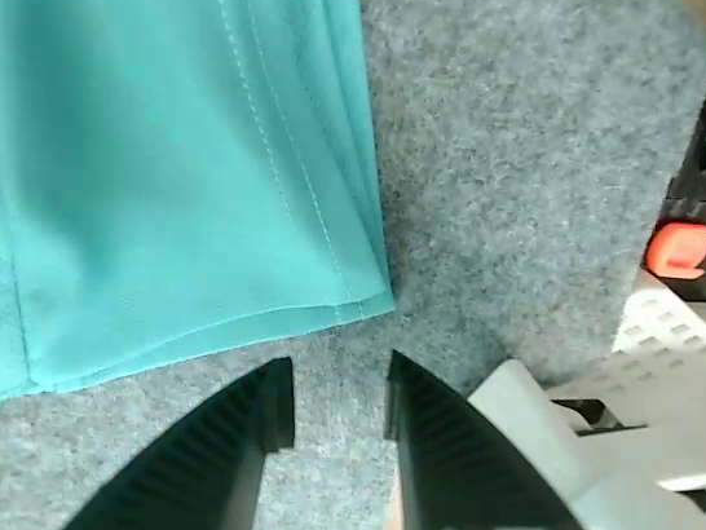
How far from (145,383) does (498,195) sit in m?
0.125

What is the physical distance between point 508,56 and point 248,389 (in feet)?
0.339

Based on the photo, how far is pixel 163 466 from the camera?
0.096 m

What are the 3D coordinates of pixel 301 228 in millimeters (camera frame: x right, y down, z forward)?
(-14, -10, 160)

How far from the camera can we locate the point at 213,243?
15.8cm

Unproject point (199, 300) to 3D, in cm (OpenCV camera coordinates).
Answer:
(-4.3, 1.0, 16.4)

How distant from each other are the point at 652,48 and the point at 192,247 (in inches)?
5.22

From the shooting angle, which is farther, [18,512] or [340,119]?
[18,512]

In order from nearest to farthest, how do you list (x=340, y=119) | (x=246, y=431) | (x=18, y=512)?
(x=246, y=431) → (x=340, y=119) → (x=18, y=512)

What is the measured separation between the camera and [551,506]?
0.090 metres

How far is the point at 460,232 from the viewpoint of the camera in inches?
7.08

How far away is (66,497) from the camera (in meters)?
0.210

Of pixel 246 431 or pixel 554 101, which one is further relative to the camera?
pixel 554 101

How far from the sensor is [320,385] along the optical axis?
205mm

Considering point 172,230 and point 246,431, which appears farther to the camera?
point 172,230

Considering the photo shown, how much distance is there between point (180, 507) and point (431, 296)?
4.70 inches

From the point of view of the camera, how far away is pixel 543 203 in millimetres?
181

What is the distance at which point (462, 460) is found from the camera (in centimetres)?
9.9

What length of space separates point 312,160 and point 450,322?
8.0 centimetres

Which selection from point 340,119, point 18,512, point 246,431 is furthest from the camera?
point 18,512

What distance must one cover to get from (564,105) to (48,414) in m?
0.180

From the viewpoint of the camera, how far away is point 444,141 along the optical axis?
160mm

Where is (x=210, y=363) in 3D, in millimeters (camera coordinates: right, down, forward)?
(-47, 32, 189)
